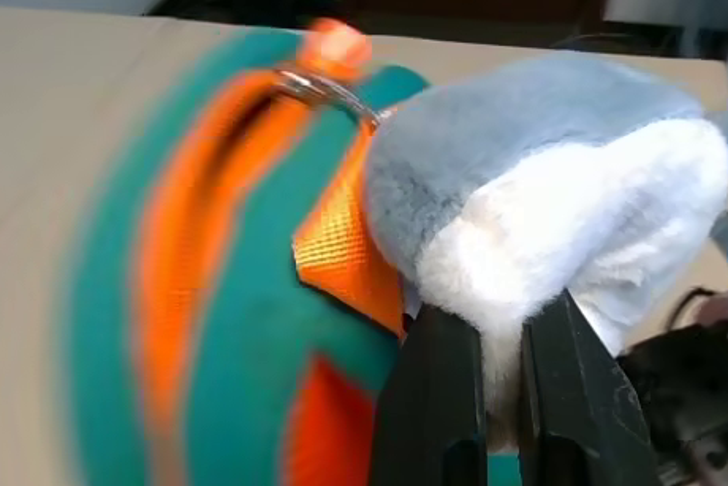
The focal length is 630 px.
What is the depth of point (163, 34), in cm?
68.6
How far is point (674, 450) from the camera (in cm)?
20.0
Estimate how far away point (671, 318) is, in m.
0.44
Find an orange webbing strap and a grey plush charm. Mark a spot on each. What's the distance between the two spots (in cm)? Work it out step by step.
Orange webbing strap: pixel (185, 235), depth ≈ 13.7 cm
Grey plush charm: pixel (530, 179), depth ≈ 10.3 cm
Offset across the image ≈ 7.2 cm
Depth offset = 13.7 − 10.3 = 3.4 cm
Distance = √(offset across the image² + depth offset²) = √(7.2² + 3.4²) = 8.0 cm
